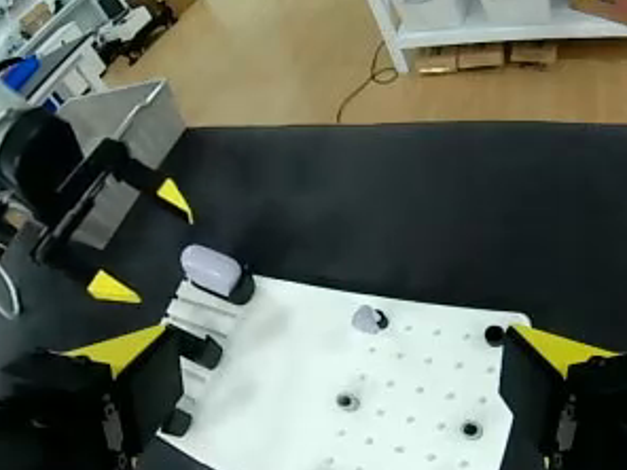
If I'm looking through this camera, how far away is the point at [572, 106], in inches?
Approximately 49.1 inches.
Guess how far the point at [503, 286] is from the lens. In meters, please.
Approximately 0.278 meters.
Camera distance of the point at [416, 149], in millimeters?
Approximately 387 millimeters.
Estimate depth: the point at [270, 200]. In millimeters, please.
Approximately 436 millimeters.
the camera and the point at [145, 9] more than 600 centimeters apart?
No.
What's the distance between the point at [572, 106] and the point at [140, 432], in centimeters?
Approximately 152.8 centimeters.
